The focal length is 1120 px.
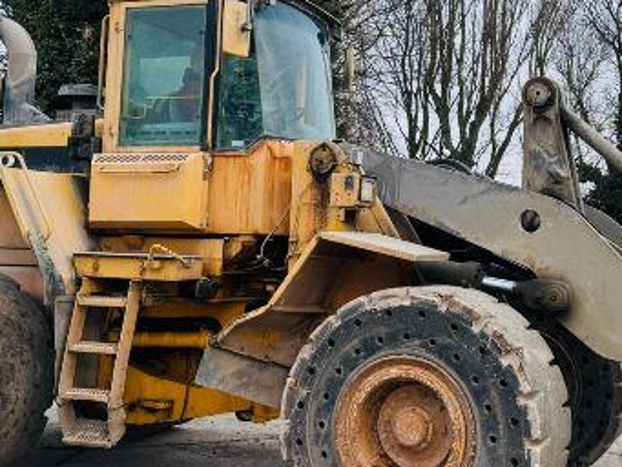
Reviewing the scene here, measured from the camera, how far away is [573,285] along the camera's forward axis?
18.5ft

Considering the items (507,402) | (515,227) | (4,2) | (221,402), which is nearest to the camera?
(507,402)

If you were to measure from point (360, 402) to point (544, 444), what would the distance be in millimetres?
901

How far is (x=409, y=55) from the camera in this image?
24.3 metres

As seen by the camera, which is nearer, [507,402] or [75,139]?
[507,402]

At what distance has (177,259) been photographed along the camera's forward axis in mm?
6277

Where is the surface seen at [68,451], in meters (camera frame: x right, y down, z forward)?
(-1.69, 1.52, 8.34)

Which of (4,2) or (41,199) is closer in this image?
(41,199)

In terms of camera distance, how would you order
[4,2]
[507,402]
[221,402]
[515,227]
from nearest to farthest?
[507,402]
[515,227]
[221,402]
[4,2]

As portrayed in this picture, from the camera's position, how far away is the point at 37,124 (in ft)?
24.8

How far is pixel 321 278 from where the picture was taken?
6.00m

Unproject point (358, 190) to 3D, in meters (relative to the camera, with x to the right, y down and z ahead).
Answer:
(0.26, -0.23, 6.10)

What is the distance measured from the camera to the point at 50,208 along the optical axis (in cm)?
671

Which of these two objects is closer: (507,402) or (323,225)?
(507,402)

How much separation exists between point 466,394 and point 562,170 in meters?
1.43

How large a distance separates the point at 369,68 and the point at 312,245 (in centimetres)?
1836

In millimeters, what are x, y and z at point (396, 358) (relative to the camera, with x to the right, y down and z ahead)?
(399, 573, 5237)

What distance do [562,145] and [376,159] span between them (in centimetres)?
105

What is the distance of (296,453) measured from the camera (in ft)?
17.8

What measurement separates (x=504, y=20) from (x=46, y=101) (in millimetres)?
11028

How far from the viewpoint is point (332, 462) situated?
5337 millimetres

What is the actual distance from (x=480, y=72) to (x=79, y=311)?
18.7m

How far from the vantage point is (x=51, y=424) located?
9485mm
